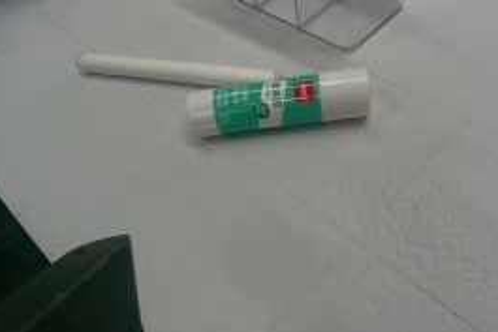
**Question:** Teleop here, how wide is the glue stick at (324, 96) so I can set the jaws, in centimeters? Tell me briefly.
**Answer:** Close to 2.3 centimeters.

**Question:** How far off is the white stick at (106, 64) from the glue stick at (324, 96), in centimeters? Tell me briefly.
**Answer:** approx 15.6 centimeters

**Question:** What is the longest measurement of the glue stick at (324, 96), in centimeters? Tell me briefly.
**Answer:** I'd say 9.4 centimeters.

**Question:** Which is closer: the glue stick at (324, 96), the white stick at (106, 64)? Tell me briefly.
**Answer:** Should be the glue stick.

